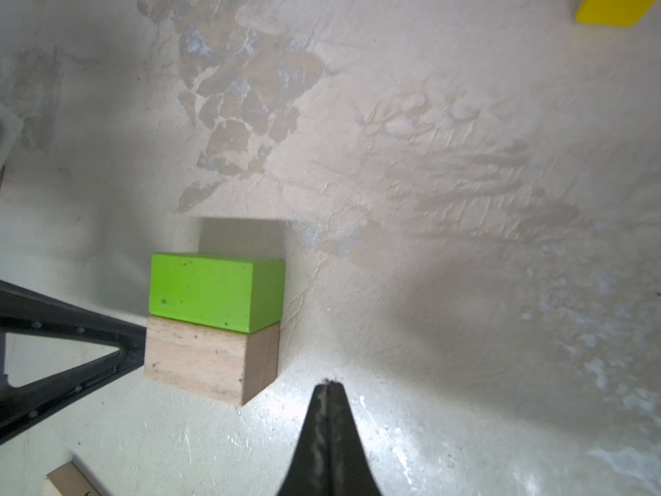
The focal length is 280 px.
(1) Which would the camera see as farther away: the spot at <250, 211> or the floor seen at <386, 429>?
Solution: spot at <250, 211>
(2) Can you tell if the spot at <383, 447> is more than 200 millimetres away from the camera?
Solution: No
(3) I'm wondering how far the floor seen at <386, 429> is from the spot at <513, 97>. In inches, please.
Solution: 5.7
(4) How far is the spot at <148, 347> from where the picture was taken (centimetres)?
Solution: 13.9
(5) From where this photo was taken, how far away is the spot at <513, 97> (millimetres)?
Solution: 115
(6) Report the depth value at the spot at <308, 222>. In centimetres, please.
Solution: 14.4
